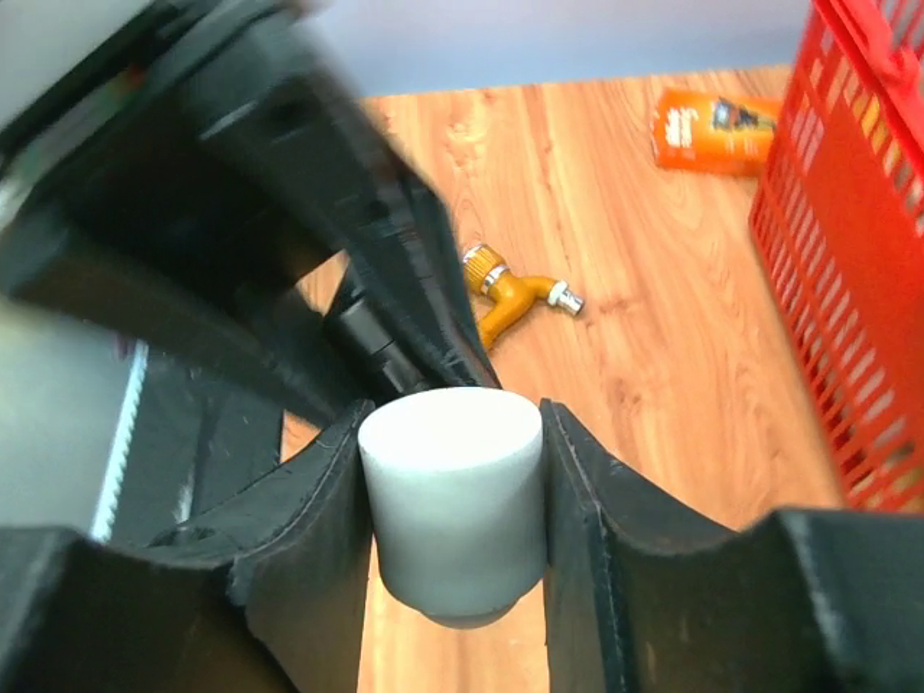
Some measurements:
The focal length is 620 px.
<question>Distance the end effector must still advance to draw even with the brass tap located at (x=508, y=289)? (Unit: centimeters) Tell me briefly.</question>
<answer>Around 28.6 cm forward.</answer>
<question>does the gripper need to shift left to line up with the brass tap located at (x=508, y=289)
Return a boolean.</question>
<answer>False</answer>
<question>Side offset from my fingertips to the white elbow fitting located at (x=451, y=491)? (Unit: centimeters) Tell me briefly.</question>
<answer>0.5 cm to the right, roughly.</answer>
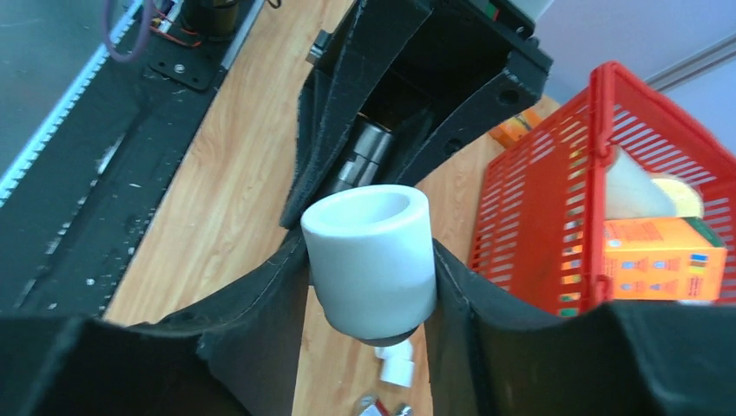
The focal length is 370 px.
<question>Distance the end effector must still advance to draw even with the small white fitting located at (x=394, y=365)? (Unit: centimeters) Tell me briefly.</question>
<answer>Around 5.3 cm forward.</answer>
<question>does the gripper need to shift left to line up with the small white fitting located at (x=394, y=365)
Return a boolean.</question>
<answer>False</answer>
